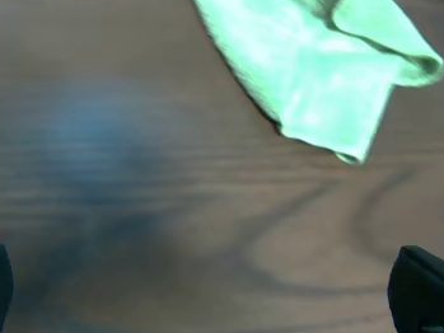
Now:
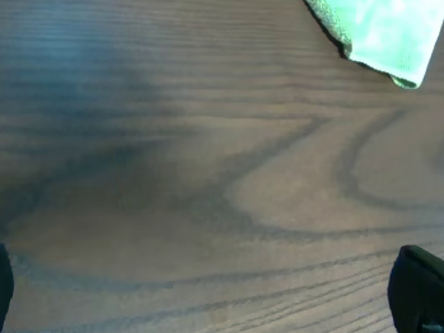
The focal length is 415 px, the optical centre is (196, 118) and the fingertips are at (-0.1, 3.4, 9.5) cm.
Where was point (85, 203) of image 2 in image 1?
[117, 264]
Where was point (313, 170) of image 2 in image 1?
[327, 229]
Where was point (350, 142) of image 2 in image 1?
[361, 202]
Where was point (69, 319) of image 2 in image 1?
out of view
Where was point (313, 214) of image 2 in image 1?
[333, 271]
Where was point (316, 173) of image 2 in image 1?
[330, 232]
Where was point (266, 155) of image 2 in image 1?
[280, 217]
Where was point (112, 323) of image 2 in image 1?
out of view
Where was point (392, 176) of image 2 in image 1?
[408, 232]
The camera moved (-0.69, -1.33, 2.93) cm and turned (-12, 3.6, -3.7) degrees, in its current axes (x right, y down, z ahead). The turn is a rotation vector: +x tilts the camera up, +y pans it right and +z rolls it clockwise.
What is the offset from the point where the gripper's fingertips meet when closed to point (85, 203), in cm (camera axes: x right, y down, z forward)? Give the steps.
In image 1: (117, 264)
Lens distortion: small
Corrected for the turn = (117, 264) rotated by (12, -3.6, 3.7) degrees = (88, 167)
Shift in y = 167 - 203 = -36 px
Pixels from centre = 167 - 118 = 49 px
Depth = (focal length * move down - pixels from centre * move ahead) / shift = (415 * (-1.33) - 49 * 2.93) / (-36) = (-551.95 - 143.57) / (-36) = -695.52 / (-36) = 19.3 cm
Right of the camera = (x - centre x) * depth / focal length = (85 - 196) * 19.3 / 415 = -5.2 cm
Down from the camera = (y - centre y) * depth / focal length = (203 - 118) * 19.3 / 415 = 4.0 cm
From the fingertips = (right, down, depth) - fingertips = (-5.2, 4.0, 19.3) - (-0.1, 3.4, 9.5) = (-5.1, 0.6, 9.8) cm
Between the fingers? no
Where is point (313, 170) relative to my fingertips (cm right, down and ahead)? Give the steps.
In image 1: (327, 229)
Lens distortion: small
Corrected for the turn = (327, 229) rotated by (12, -3.6, 3.7) degrees = (291, 145)
Shift in y = 145 - 170 = -25 px
Pixels from centre = 145 - 118 = 27 px
Depth = (focal length * move down - pixels from centre * move ahead) / shift = (415 * (-1.33) - 27 * 2.93) / (-25) = (-551.95 - 79.11) / (-25) = -631.06 / (-25) = 25.2 cm
Right of the camera = (x - centre x) * depth / focal length = (313 - 196) * 25.2 / 415 = 7.1 cm
Down from the camera = (y - centre y) * depth / focal length = (170 - 118) * 25.2 / 415 = 3.2 cm
From the fingertips = (right, down, depth) - fingertips = (7.1, 3.2, 25.2) - (-0.1, 3.4, 9.5) = (7.2, -0.2, 15.7) cm
Between the fingers? no
